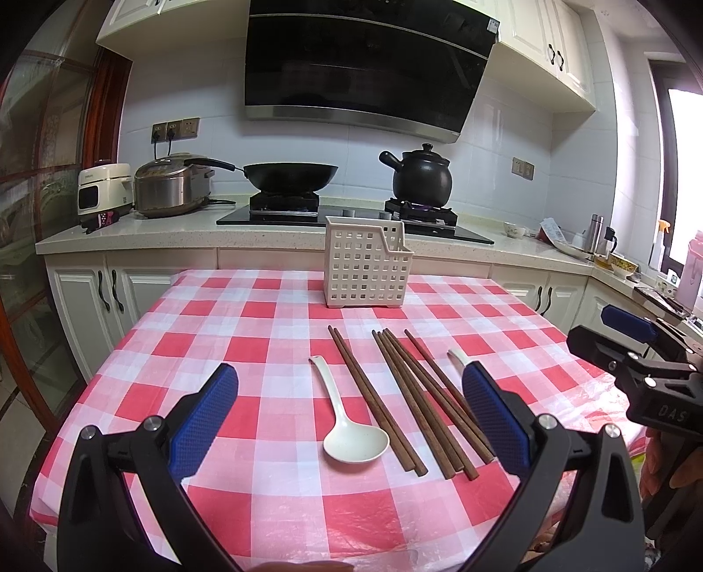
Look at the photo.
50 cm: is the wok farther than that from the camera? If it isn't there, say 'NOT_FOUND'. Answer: Yes.
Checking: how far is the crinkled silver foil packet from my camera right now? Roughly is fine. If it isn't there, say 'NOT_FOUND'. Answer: NOT_FOUND
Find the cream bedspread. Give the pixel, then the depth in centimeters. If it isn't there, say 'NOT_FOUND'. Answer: NOT_FOUND
